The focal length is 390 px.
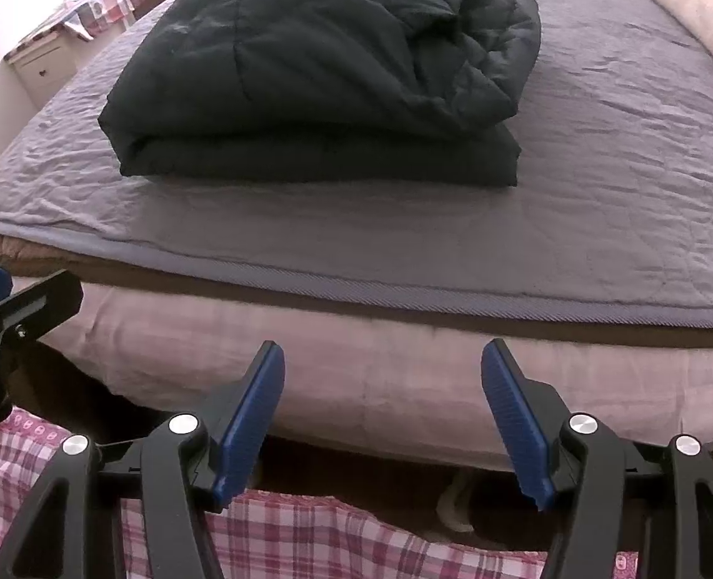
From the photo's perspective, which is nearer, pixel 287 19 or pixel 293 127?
pixel 287 19

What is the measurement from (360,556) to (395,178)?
0.205m

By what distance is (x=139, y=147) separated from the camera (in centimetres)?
21.9

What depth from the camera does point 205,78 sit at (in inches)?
6.65

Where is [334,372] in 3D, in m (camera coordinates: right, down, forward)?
(-0.011, 0.043, 0.195)

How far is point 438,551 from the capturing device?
0.145 metres

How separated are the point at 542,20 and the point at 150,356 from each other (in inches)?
20.43

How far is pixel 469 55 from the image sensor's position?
16.6cm

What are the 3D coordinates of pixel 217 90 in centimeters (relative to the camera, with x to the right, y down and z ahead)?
(-7.3, -10.0, 17.0)

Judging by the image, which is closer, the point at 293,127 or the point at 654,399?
the point at 654,399

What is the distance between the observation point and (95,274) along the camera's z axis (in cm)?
23.5

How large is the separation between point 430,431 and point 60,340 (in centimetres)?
29.0

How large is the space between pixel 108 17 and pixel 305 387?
66.28 inches

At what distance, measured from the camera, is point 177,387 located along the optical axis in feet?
0.763

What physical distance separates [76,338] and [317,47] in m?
0.265

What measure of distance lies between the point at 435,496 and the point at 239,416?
0.588 metres

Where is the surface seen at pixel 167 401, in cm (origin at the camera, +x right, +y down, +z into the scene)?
(-13.9, 8.4, 25.1)

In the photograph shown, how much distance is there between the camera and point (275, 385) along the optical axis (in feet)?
0.360

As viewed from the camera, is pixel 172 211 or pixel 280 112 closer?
pixel 280 112

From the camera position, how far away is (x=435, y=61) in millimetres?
164

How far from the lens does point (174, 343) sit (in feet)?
0.715
